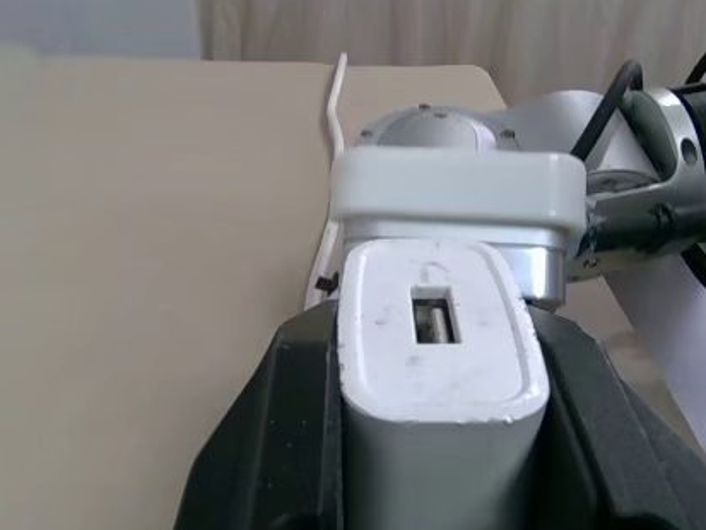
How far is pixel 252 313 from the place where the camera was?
32.6 cm

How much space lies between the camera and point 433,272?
3.46 inches

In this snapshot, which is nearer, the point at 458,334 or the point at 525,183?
the point at 458,334

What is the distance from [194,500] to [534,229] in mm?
82

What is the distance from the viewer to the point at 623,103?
251 mm

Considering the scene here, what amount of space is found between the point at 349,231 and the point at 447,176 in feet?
0.066

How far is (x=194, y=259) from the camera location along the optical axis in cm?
36.7

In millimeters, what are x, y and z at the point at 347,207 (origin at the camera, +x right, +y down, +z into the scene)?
(-1, -10, 122)

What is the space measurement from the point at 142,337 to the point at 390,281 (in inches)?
9.73

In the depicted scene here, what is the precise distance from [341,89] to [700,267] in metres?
0.391

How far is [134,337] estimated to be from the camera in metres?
0.309

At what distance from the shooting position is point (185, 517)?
60 mm

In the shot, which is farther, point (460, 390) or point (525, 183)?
point (525, 183)

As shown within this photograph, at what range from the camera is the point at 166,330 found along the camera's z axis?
12.34 inches

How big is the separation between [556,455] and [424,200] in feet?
0.203

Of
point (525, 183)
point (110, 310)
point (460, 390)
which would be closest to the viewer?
point (460, 390)

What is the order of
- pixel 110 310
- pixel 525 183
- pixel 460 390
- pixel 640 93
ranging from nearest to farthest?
pixel 460 390 → pixel 525 183 → pixel 640 93 → pixel 110 310

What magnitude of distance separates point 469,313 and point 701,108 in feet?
0.684

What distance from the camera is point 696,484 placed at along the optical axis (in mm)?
61

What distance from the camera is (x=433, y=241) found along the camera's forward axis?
0.095 metres

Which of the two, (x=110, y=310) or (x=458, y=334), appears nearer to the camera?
(x=458, y=334)

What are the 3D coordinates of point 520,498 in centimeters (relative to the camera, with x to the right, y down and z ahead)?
(1.8, 2.5, 7.3)

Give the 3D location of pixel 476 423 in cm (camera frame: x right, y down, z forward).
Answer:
(1.2, 1.6, 6.7)
